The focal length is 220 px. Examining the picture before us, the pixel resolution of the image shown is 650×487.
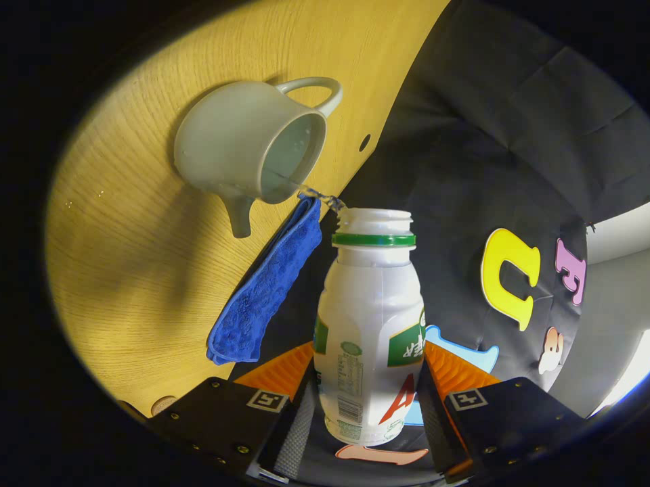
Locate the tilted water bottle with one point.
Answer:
(370, 325)

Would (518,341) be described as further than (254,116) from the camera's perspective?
Yes

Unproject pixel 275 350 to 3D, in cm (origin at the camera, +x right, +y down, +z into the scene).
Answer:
(-12.4, 27.1, 43.0)

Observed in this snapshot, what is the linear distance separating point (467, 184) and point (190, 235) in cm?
69.0

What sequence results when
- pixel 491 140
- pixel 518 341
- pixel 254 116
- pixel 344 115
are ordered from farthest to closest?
pixel 491 140
pixel 518 341
pixel 344 115
pixel 254 116

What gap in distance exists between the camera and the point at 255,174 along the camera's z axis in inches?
3.01

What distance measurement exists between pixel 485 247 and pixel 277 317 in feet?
1.960

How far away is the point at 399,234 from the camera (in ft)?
0.275

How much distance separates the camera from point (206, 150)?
7.6 centimetres

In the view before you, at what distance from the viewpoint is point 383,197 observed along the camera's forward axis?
0.565 m

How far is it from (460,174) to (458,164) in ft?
0.117

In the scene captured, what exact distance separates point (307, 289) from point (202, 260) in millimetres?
333

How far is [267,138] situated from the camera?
2.75 inches

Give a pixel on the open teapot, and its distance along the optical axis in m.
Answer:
[243, 145], 0.072 m

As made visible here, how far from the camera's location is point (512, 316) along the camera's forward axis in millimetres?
433

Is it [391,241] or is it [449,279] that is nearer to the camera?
[391,241]

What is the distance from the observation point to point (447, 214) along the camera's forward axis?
1.736ft

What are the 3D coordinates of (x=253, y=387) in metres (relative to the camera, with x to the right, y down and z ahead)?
(-0.034, 0.067, 0.068)

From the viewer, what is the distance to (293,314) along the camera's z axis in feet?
1.503
